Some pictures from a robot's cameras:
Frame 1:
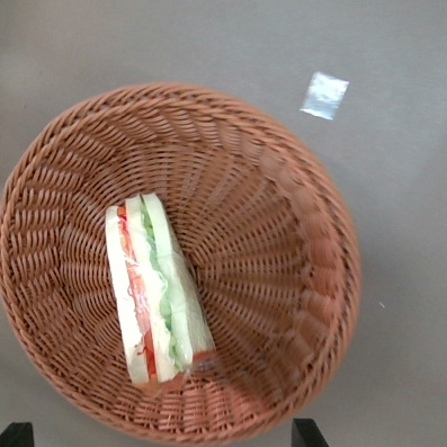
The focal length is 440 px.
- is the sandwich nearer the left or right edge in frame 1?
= left
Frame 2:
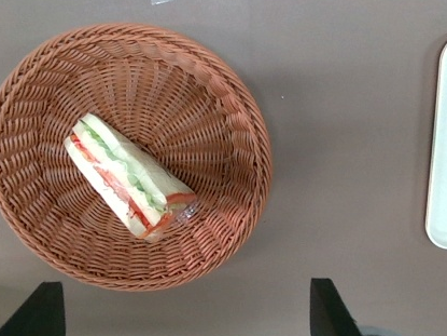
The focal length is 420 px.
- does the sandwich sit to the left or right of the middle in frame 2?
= left
